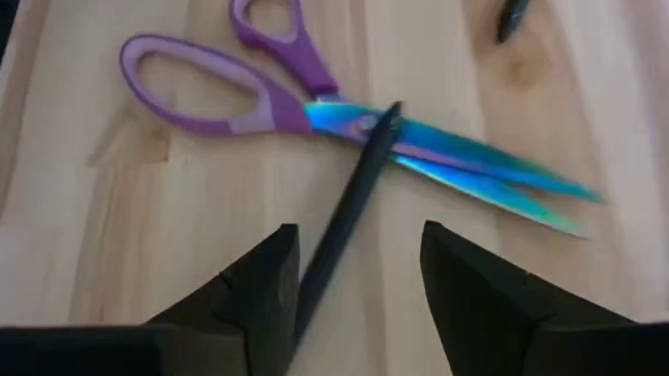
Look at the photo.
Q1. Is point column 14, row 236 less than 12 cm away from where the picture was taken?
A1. No

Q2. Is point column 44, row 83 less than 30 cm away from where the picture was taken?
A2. Yes

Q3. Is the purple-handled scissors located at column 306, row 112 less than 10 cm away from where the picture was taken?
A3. No

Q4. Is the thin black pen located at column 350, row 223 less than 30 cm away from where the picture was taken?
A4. Yes

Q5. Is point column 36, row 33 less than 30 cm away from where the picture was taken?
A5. Yes

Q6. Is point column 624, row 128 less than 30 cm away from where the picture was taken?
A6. Yes

